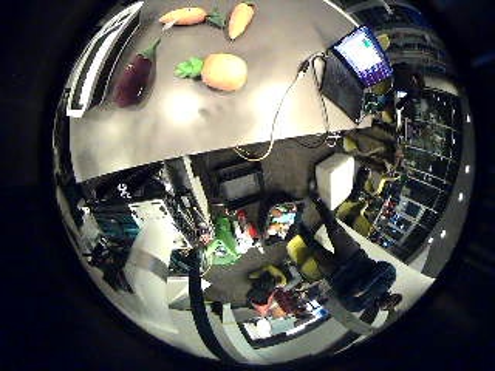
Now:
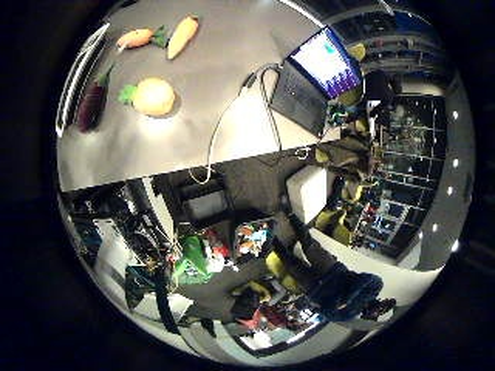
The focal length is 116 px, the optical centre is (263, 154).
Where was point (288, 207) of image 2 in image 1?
[315, 193]
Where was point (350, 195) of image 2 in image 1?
[372, 187]
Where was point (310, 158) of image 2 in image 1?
[338, 146]
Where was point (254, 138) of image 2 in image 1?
[308, 118]
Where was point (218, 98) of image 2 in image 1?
[279, 79]
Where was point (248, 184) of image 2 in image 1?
[280, 168]
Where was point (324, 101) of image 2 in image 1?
[360, 89]
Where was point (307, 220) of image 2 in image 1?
[332, 207]
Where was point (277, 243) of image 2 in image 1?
[301, 228]
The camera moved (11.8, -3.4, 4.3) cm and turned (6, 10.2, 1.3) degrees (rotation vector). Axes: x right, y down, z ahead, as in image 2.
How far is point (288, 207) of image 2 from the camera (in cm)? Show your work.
Same point in image 1: (315, 193)
Lens distortion: too large to triangulate
Depth by eye ≈ 134.6 cm
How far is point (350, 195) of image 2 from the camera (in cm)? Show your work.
Same point in image 1: (372, 187)
Lens distortion: too large to triangulate
Depth by eye ≈ 230.0 cm
